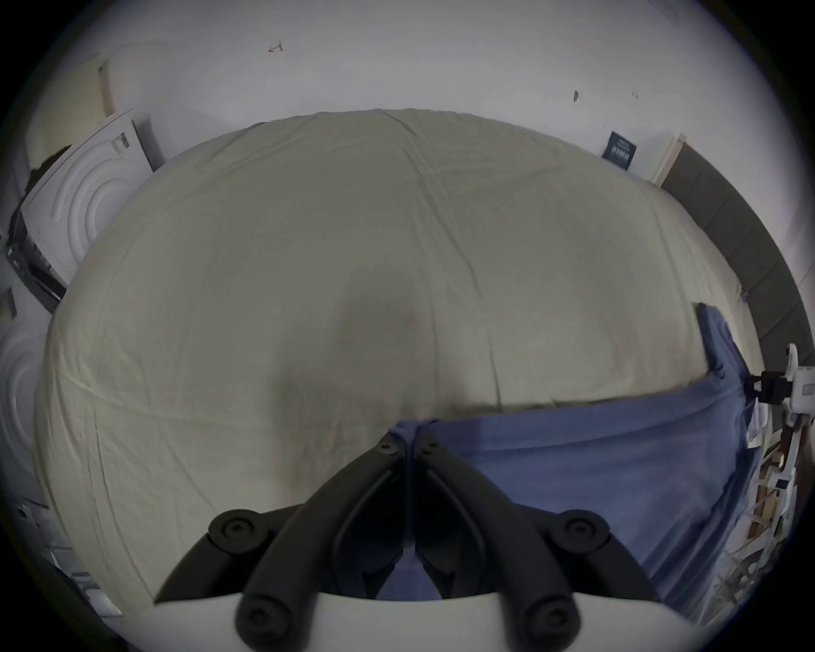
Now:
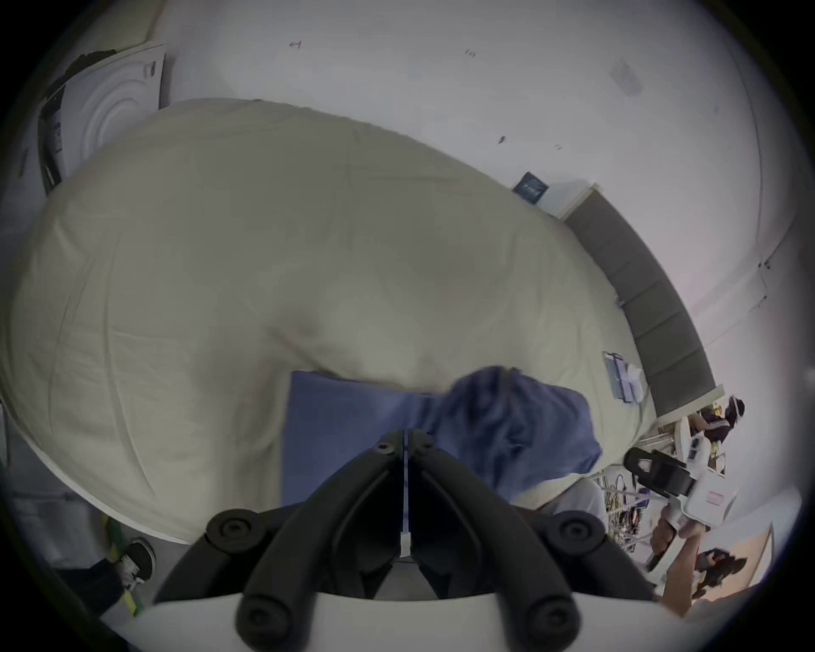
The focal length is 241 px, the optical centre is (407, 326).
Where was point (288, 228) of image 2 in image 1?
[315, 420]
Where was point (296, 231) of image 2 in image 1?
[334, 426]
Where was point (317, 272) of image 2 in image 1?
hidden
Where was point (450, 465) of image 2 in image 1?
on the gripper
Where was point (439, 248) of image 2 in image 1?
[618, 345]
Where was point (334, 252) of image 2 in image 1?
hidden
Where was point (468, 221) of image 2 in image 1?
[620, 244]
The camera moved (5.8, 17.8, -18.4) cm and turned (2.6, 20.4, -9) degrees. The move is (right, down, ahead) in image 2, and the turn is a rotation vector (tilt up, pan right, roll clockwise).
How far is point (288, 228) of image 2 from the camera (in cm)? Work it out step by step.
In image 1: (315, 420)
Lens distortion: too large to triangulate
Depth by eye ≈ 28.0 cm
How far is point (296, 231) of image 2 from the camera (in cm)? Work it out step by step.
In image 1: (334, 426)
Lens distortion: too large to triangulate
Depth by eye ≈ 28.3 cm
